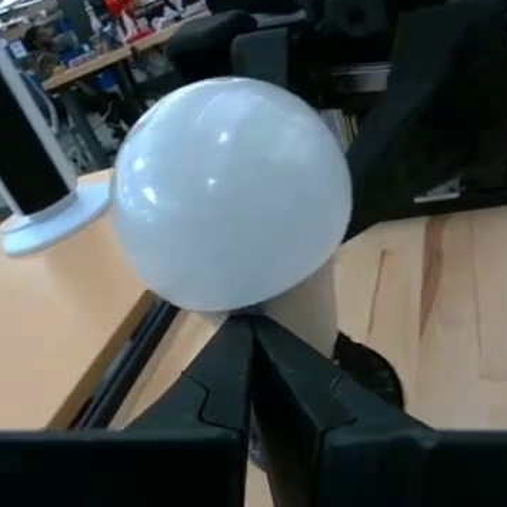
How wide is the bulb located at (x=230, y=184), for grasping purposes?
A) 1.1 in
B) 2.1 in
B
What is the depth value of the bulb located at (x=230, y=184)?
A) 8.1 in
B) 3.7 in
C) 5.5 in
B
